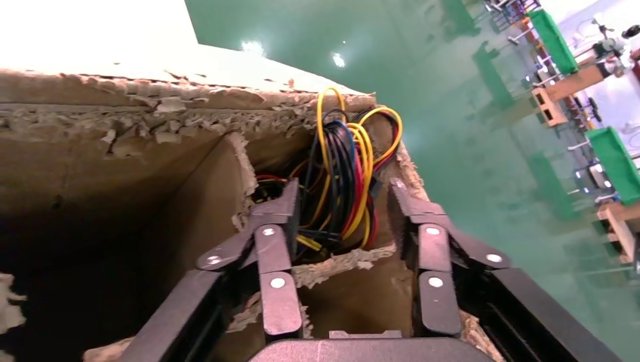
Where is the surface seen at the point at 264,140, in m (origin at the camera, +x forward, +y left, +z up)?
(0.191, 0.033, 0.025)

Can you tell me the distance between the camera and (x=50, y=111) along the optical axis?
0.357 feet

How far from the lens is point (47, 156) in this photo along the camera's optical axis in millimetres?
125

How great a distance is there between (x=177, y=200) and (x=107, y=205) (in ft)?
0.121

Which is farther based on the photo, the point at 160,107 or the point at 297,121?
the point at 297,121

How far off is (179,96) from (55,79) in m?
0.039

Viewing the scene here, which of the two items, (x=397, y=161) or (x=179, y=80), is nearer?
(x=179, y=80)

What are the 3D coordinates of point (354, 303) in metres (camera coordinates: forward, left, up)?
(0.266, -0.026, -0.096)

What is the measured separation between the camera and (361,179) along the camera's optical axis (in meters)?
0.187

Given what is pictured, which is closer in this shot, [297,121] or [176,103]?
[176,103]

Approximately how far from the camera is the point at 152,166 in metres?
0.165

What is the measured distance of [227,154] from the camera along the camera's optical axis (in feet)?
0.544

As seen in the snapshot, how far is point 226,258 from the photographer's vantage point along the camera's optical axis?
9.6cm

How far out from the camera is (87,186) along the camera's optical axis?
15.5 cm

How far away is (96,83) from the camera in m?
0.109

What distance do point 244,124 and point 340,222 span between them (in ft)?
0.259

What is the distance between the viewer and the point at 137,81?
0.387 ft

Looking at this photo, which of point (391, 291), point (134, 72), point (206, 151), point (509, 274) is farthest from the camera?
point (391, 291)

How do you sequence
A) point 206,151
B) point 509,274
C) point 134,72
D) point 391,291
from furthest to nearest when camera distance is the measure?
point 391,291, point 206,151, point 134,72, point 509,274

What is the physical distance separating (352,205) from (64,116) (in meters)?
0.137

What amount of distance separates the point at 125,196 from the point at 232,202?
0.065 metres

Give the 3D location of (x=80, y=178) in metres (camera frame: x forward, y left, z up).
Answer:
(0.147, 0.109, 0.003)

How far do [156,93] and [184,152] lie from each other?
0.046 meters
